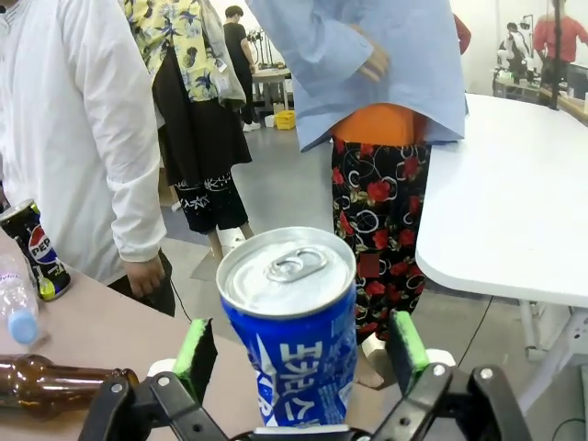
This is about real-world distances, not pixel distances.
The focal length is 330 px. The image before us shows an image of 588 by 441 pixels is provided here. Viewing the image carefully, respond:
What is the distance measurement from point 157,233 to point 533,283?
0.626m

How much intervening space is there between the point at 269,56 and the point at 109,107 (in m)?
4.858

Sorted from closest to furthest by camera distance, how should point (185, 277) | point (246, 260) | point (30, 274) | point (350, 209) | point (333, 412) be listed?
point (246, 260) → point (333, 412) → point (30, 274) → point (350, 209) → point (185, 277)

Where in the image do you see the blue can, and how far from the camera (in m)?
(289, 304), 0.108 m

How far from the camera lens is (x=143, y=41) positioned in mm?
1139

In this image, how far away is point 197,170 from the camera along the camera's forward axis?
1.419 metres

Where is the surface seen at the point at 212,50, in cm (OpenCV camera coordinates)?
(-34.8, -75.6, 124.9)

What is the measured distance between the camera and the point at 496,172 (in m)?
0.468

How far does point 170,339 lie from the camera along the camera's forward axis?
0.256 metres

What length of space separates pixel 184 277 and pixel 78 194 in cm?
125.0

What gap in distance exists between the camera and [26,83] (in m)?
0.426

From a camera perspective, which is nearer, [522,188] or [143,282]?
[522,188]

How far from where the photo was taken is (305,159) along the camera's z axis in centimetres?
312.0

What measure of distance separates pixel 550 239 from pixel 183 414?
407 mm

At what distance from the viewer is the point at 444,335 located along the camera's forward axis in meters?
1.220

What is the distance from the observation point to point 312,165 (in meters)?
2.951

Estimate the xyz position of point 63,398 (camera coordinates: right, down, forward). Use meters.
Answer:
(-0.161, 0.119, 0.169)

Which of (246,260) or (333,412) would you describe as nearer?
(246,260)
